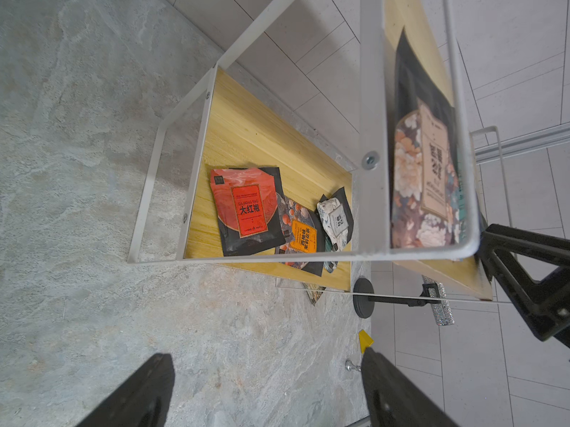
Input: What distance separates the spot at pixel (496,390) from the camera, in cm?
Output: The depth is 58.9 centimetres.
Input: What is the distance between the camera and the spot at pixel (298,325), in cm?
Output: Close to 52.0 centimetres.
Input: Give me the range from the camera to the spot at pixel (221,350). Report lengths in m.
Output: Approximately 0.381 metres.
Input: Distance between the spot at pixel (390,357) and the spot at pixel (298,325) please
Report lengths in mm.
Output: It's about 422 millimetres.
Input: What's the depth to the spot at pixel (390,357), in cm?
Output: Around 75.2 centimetres.
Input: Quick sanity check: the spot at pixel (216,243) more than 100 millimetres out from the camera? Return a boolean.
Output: True
